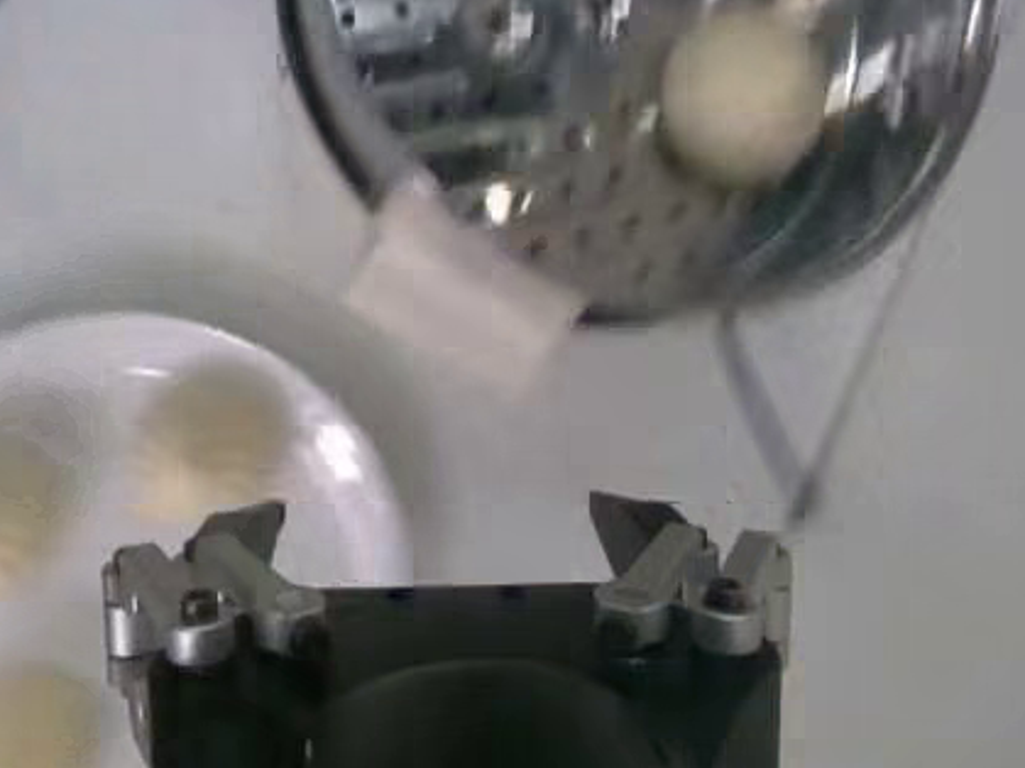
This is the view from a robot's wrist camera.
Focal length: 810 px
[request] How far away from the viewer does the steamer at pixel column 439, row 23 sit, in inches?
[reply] About 13.9 inches.
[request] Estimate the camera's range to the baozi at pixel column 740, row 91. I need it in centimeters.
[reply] About 34.2 centimeters.
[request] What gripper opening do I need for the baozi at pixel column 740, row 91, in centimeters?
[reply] About 6.7 centimeters.
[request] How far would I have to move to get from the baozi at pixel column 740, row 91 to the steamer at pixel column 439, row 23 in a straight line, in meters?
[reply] About 0.133 meters.
